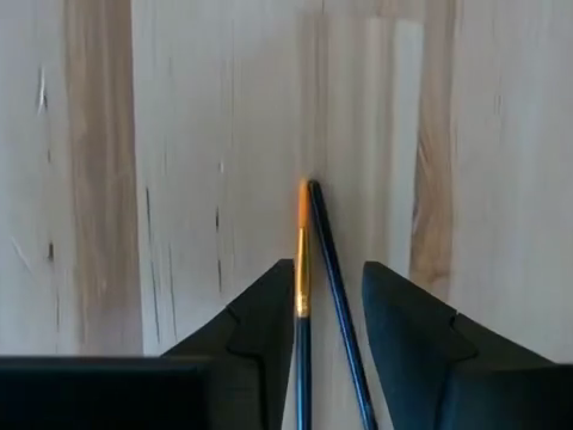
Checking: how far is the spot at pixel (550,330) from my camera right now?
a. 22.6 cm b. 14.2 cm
b.
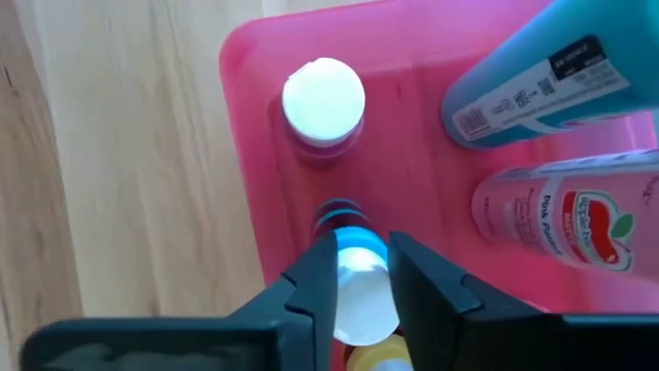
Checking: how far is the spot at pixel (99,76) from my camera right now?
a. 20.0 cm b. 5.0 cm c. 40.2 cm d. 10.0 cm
a.
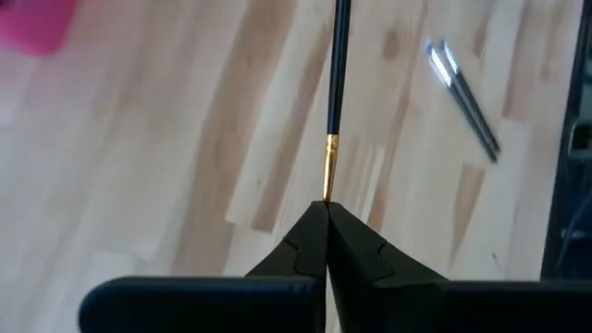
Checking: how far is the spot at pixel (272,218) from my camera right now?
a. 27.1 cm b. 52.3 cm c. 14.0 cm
a.
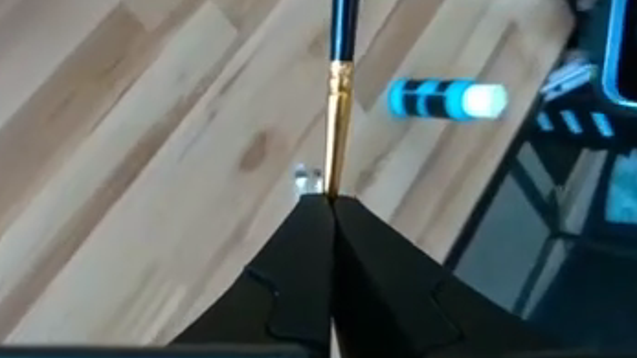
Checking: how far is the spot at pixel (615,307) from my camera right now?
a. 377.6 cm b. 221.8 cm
b.
